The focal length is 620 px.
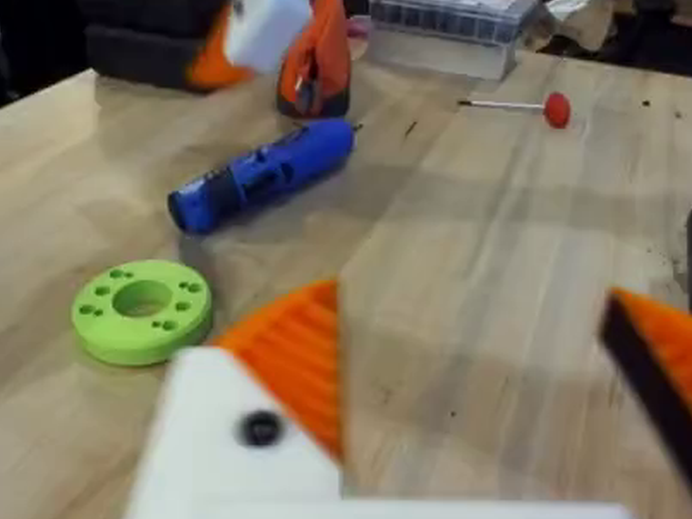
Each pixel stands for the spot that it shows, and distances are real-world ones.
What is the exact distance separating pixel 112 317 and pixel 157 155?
264mm

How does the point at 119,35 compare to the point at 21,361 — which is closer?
the point at 21,361

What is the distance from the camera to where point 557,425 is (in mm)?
365

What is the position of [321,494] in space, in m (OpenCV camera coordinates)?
(-0.005, 0.049, 0.130)

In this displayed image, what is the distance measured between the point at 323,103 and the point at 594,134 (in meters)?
0.301

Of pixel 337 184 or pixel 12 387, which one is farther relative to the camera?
pixel 337 184

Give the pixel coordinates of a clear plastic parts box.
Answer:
[455,6]

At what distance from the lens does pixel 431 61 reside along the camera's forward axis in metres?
0.833

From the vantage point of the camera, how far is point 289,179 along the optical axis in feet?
1.776

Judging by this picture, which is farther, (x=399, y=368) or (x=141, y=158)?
(x=141, y=158)

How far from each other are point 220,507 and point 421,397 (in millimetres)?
259

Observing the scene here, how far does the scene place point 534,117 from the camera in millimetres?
732

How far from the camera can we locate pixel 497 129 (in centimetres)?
70.0

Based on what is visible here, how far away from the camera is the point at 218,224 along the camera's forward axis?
20.28 inches

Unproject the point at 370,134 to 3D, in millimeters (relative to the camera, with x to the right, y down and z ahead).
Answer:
(25, -133, 675)

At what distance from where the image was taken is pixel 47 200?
534 mm

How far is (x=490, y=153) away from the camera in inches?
25.62

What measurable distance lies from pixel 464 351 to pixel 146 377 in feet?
0.663
